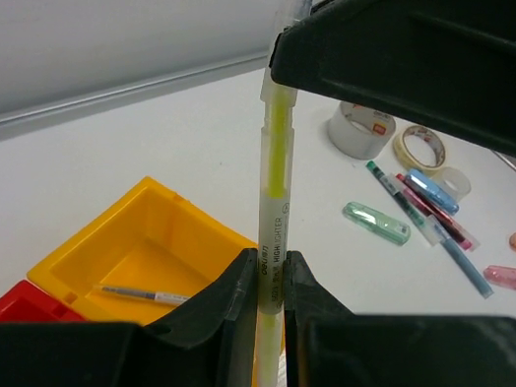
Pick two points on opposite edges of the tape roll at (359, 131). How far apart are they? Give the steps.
Actual span ≈ 8.2 cm
Opposite edges: (329, 123), (388, 141)
Apparent span = √((388 - 329)² + (141 - 123)²) = 62 px
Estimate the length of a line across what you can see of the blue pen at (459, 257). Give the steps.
Actual span ≈ 11.8 cm
Opposite edges: (427, 217), (490, 295)
Apparent span = √((490 - 427)² + (295 - 217)²) = 100 px
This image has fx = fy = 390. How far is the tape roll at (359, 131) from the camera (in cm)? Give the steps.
Distance from the camera = focal length × actual span / apparent span = 390 × 8.2 / 62 = 51.6 cm
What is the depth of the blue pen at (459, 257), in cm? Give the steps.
Distance from the camera = focal length × actual span / apparent span = 390 × 11.8 / 100 = 46.0 cm
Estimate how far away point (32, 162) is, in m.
0.39
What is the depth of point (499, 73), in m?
0.09
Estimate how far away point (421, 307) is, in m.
0.42
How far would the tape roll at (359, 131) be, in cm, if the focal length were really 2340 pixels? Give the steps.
Distance from the camera = focal length × actual span / apparent span = 2340 × 8.2 / 62 = 309.5 cm
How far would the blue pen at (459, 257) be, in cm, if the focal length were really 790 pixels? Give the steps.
Distance from the camera = focal length × actual span / apparent span = 790 × 11.8 / 100 = 93.2 cm
